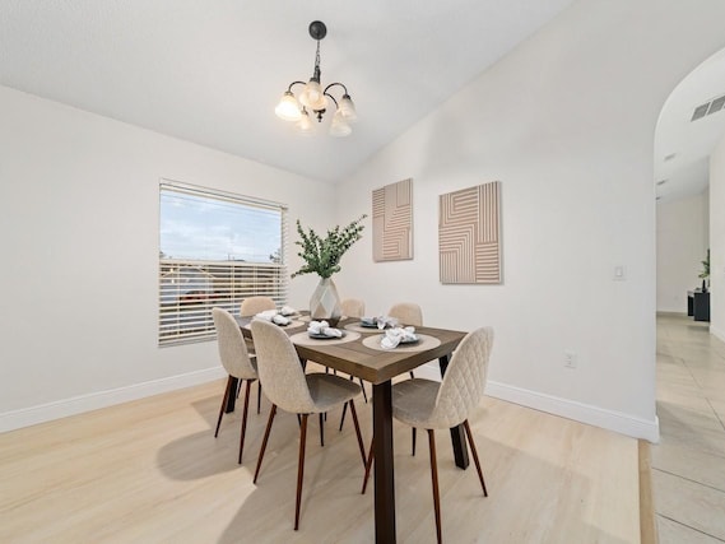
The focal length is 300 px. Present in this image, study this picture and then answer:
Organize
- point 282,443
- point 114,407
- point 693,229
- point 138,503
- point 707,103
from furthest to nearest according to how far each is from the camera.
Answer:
point 693,229 > point 707,103 > point 114,407 > point 282,443 > point 138,503

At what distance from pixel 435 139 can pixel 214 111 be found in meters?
2.11

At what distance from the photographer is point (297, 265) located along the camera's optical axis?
3.90m

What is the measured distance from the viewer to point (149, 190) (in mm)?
2808

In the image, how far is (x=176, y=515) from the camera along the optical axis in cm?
142

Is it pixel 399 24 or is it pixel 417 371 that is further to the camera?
pixel 417 371

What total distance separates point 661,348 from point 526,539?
4505 millimetres

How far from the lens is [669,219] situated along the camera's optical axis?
7.21 meters

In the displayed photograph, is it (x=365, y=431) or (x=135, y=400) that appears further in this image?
(x=135, y=400)

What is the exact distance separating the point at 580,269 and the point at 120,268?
3.74 m

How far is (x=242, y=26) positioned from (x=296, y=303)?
2778 mm

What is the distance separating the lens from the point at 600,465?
162cm

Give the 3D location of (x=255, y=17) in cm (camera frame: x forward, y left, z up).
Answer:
(201, 70, 169)

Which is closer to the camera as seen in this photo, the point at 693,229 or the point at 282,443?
the point at 282,443

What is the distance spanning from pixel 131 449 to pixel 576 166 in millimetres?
3632

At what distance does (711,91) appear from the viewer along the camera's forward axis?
9.67ft

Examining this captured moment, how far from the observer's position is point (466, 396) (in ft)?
4.21

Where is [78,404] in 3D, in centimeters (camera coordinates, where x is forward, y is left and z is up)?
(246, 222, -104)

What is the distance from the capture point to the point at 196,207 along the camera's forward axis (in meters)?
3.14

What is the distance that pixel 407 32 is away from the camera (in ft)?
7.28

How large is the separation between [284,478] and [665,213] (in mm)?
10439

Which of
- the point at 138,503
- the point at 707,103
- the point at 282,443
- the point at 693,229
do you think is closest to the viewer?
the point at 138,503

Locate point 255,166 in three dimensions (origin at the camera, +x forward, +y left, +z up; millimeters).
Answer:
(3510, 1222, 1227)
